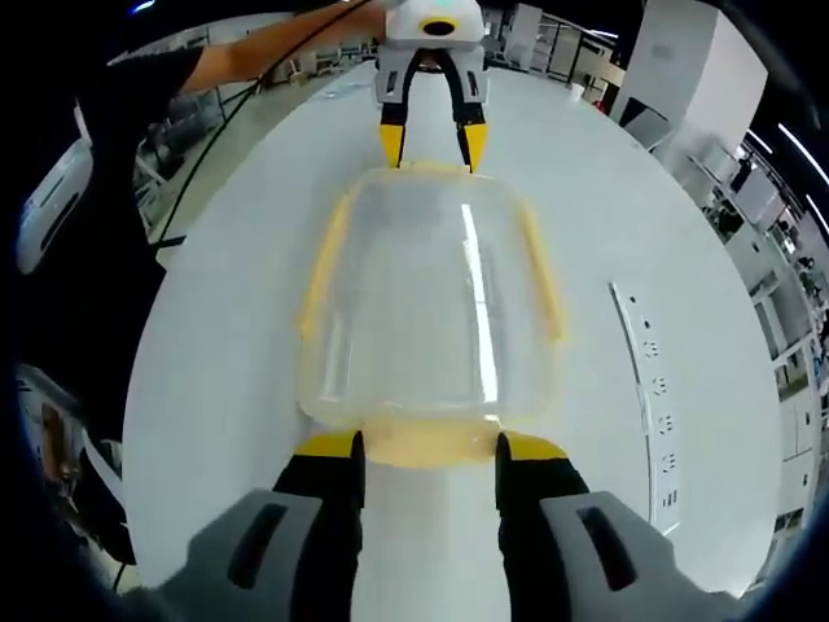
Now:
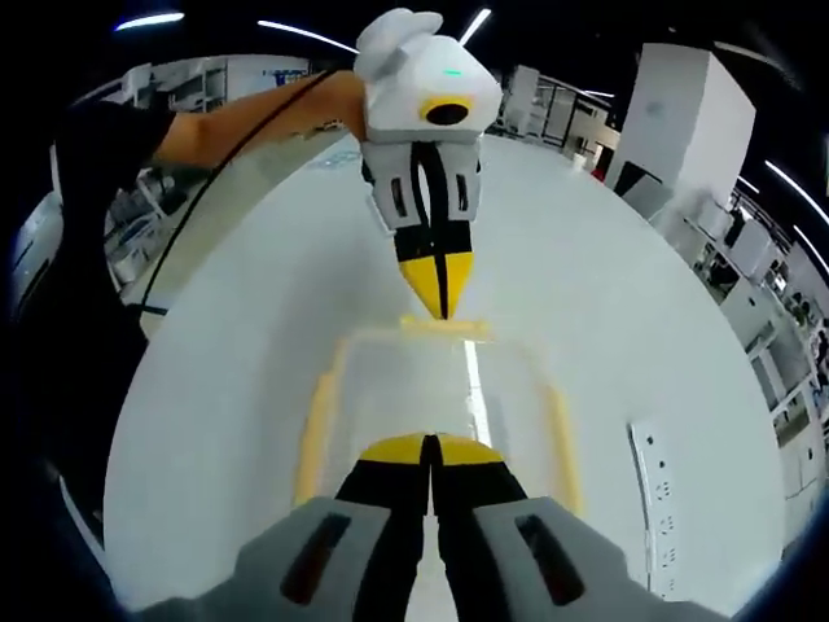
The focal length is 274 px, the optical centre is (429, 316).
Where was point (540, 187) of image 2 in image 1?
[534, 108]
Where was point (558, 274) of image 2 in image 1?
[544, 168]
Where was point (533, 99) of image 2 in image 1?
[536, 35]
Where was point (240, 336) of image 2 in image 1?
[266, 221]
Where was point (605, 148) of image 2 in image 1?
[610, 84]
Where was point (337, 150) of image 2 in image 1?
[338, 85]
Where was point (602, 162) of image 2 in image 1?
[607, 98]
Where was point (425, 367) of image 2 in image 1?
[424, 223]
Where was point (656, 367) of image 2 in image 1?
[639, 250]
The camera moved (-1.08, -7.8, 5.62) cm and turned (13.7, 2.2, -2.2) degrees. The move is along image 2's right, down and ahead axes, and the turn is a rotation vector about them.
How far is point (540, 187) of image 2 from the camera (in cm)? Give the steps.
Match in image 1: (534, 108)
Lens distortion: too large to triangulate
Depth ~ 68.3 cm
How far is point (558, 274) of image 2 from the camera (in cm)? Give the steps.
Match in image 1: (544, 168)
Lens distortion: too large to triangulate
Depth ~ 37.8 cm
